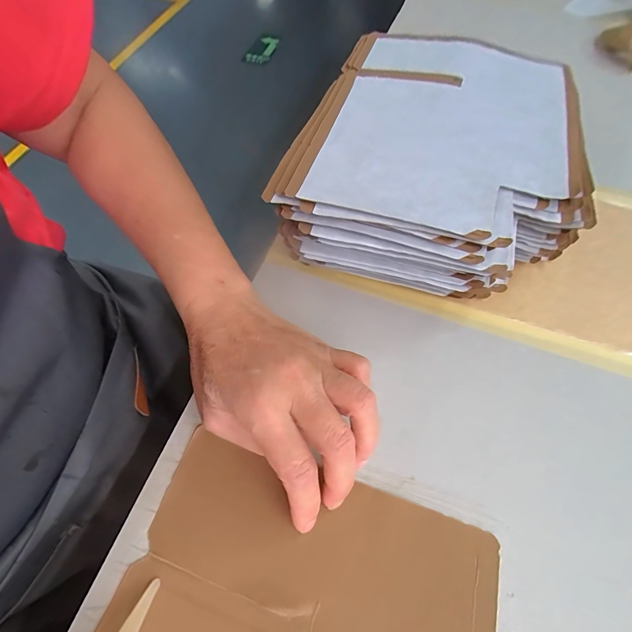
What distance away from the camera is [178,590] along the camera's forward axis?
198 millimetres

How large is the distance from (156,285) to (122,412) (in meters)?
0.15

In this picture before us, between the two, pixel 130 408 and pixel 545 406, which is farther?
pixel 130 408

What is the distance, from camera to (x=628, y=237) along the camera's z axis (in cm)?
30.0

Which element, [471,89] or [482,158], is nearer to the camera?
[482,158]

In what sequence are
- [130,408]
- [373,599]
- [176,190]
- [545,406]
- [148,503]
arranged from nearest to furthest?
[373,599] < [148,503] < [545,406] < [176,190] < [130,408]

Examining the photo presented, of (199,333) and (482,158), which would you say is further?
(482,158)

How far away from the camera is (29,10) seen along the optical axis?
196mm

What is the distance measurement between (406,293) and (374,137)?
124 mm

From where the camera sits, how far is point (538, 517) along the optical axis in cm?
21.3

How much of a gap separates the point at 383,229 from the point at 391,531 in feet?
0.61

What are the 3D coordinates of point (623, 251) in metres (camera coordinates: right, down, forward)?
(0.249, -0.052, 0.292)

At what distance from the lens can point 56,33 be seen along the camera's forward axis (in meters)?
0.21

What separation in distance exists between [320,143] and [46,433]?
282 mm

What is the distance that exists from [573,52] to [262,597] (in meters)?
0.70

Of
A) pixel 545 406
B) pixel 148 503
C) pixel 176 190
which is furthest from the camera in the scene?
pixel 176 190

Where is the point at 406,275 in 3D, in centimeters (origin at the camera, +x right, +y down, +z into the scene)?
(6.4, -2.9, 25.5)

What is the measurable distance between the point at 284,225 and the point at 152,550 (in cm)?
22.3

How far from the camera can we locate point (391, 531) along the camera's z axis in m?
0.21

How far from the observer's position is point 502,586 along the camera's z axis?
19.8cm

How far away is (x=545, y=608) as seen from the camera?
19.2 centimetres

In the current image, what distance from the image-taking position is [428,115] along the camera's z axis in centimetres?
28.8

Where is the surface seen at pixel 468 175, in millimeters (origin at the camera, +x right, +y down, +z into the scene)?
(109, -100, 256)
